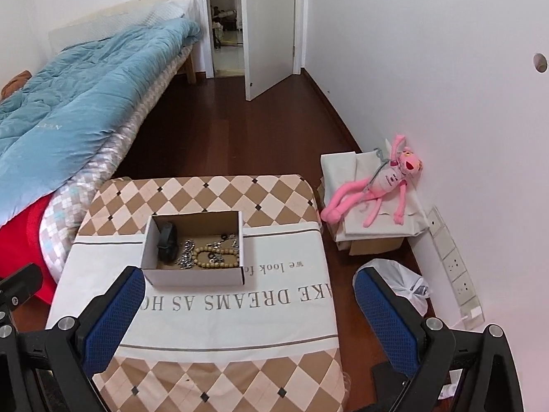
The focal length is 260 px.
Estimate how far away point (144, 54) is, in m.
1.05
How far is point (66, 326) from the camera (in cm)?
6.0
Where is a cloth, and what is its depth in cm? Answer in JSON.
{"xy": [183, 371], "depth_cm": 33.6}
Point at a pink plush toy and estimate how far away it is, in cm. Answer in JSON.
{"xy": [404, 164], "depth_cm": 77.7}
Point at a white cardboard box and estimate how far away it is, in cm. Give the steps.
Location: (204, 227)
Edges: (191, 213), (192, 286)
Apparent span = sqrt((192 - 191)^2 + (286 - 213)^2) = 73 px
Real span ≈ 13.8 cm
Depth = focal length * real span / apparent span = 260 * 13.8 / 73 = 49.2 cm
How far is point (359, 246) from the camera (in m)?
0.85
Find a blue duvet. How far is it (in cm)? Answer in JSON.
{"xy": [43, 134], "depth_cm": 54.9}
